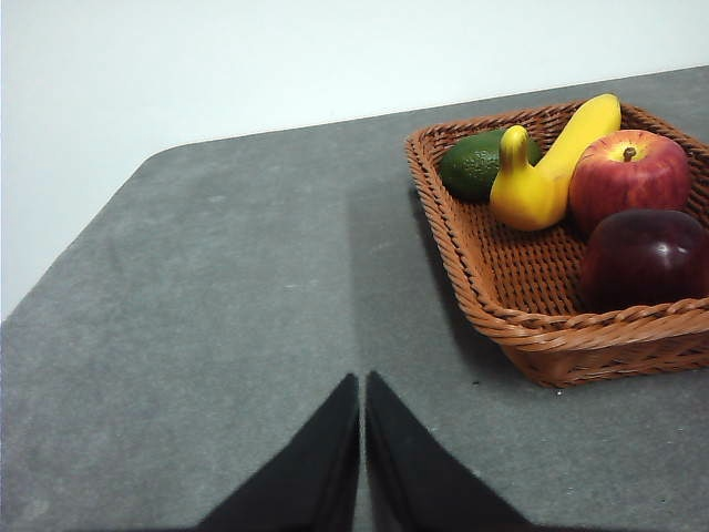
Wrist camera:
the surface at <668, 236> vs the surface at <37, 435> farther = surface at <37, 435>
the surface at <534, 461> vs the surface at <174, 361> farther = surface at <174, 361>
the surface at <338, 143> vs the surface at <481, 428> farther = surface at <338, 143>
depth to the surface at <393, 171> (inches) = 21
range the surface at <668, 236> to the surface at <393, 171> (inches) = 13
